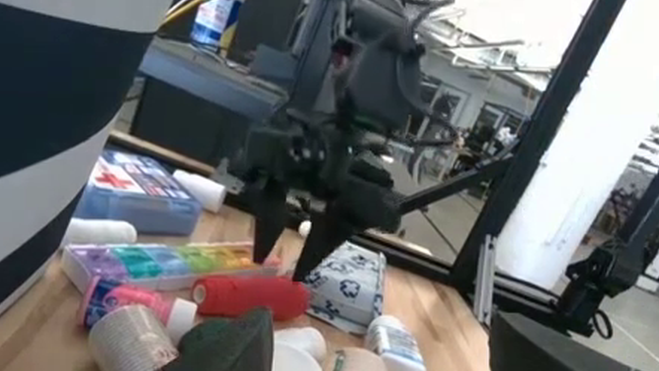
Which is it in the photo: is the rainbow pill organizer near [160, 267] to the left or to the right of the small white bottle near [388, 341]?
left
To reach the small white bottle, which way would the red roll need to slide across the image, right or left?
right
